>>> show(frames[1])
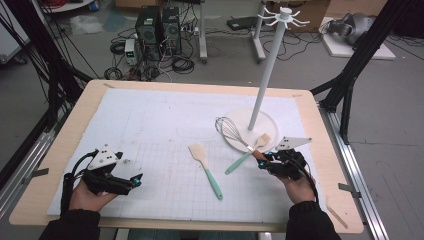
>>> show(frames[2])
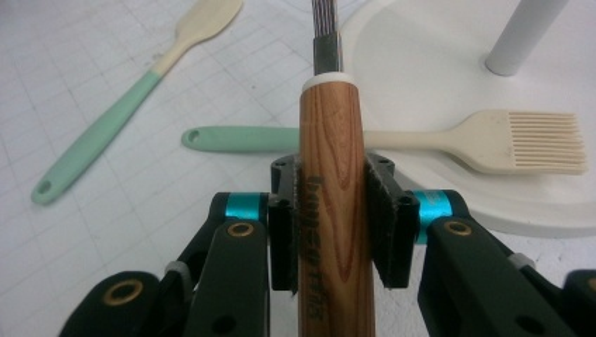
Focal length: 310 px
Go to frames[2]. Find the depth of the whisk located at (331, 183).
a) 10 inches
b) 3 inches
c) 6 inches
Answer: b) 3 inches
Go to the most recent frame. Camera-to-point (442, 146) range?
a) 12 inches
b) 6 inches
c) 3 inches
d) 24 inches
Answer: b) 6 inches
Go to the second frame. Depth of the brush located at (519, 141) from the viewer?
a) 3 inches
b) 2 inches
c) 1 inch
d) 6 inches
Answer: d) 6 inches
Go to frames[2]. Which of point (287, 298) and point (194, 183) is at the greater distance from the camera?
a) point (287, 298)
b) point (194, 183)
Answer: b) point (194, 183)
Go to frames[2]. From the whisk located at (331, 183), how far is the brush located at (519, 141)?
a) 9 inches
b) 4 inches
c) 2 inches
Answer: b) 4 inches
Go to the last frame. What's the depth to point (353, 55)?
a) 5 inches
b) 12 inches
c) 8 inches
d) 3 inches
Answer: c) 8 inches
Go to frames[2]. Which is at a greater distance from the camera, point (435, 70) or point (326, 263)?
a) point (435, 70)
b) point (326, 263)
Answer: a) point (435, 70)
